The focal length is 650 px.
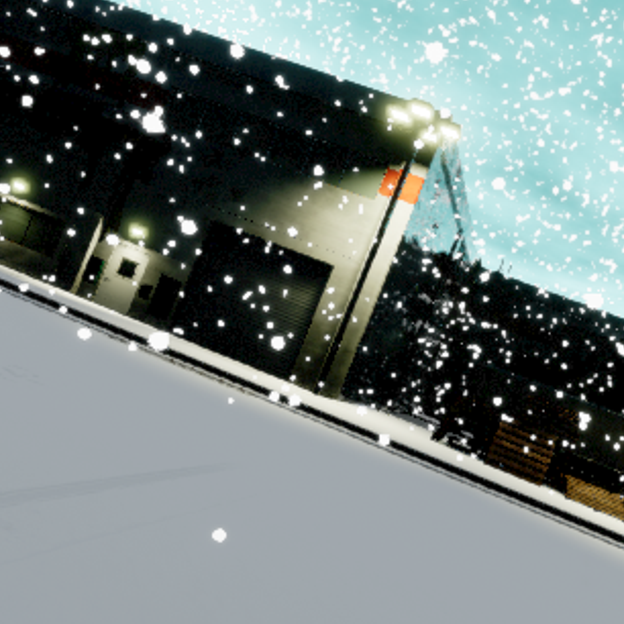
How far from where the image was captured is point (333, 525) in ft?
22.4

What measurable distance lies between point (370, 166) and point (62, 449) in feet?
65.3

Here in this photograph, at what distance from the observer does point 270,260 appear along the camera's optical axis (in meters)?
25.2

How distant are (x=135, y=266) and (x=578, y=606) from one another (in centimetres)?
2238

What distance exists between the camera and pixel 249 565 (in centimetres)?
476

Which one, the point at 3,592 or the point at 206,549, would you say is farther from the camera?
the point at 206,549

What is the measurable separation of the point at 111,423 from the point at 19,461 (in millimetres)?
2559

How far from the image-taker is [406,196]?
927 inches

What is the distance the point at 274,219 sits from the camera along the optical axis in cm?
2512

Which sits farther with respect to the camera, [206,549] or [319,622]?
[206,549]

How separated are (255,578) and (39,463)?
2086 mm

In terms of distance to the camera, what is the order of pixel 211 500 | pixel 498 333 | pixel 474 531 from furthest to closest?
pixel 498 333, pixel 474 531, pixel 211 500

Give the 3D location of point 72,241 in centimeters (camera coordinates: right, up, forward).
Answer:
(-869, 243, 2715)

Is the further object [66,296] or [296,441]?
[66,296]

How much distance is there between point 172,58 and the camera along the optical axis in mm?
27477

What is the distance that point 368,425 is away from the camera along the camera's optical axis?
1779 centimetres

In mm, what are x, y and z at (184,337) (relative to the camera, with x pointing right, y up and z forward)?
(-4510, -1112, 25709)

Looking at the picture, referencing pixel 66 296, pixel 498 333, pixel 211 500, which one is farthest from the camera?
pixel 498 333

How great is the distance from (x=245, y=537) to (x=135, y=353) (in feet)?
38.0

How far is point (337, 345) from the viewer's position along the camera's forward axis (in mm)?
21609

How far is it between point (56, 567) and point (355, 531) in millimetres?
3725

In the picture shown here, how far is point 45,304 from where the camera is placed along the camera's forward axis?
768 inches

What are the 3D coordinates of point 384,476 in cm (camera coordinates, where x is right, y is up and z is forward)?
(136, -301, 1154)
